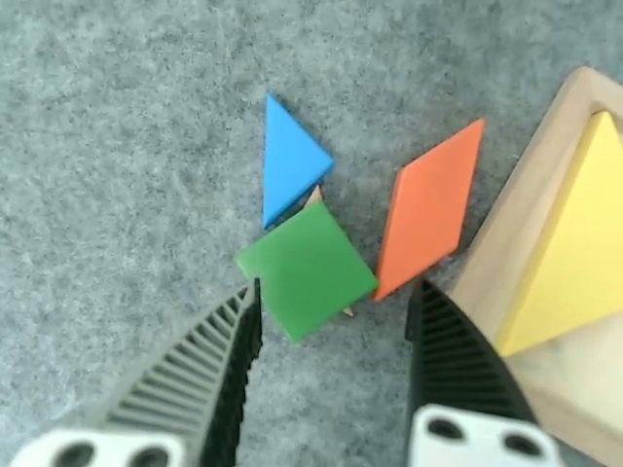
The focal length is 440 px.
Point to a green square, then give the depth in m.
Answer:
(306, 269), 0.133 m

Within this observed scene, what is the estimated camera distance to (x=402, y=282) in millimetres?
141

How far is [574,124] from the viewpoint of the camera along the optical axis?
0.147 metres

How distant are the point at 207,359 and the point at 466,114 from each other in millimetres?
116

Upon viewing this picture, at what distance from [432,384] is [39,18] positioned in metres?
0.158

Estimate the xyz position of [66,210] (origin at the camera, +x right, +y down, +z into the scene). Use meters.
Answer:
(-0.076, -0.006, 0.145)

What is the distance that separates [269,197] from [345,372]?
0.210 feet

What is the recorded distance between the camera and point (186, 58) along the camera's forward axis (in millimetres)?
146

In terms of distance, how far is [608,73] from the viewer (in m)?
0.152

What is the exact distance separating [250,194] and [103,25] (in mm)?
72

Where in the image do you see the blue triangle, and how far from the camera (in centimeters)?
[290,159], 13.9 centimeters

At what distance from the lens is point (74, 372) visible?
0.146m

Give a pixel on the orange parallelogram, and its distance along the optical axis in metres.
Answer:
(431, 206), 0.142 metres

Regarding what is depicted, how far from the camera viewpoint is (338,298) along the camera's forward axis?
0.133 meters

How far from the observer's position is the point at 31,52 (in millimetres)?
143

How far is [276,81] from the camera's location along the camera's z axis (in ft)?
0.484

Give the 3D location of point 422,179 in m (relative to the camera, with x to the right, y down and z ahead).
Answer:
(0.039, -0.016, 0.141)
